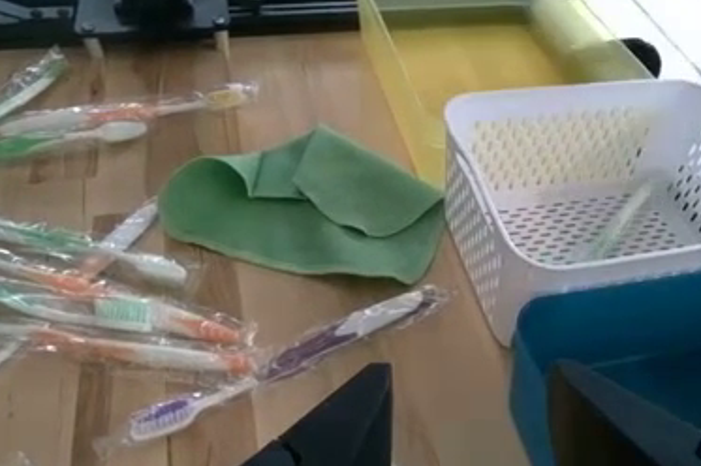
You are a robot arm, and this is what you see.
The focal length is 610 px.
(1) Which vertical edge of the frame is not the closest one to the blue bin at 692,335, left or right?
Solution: left
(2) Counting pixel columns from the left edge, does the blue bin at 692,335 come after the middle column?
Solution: yes
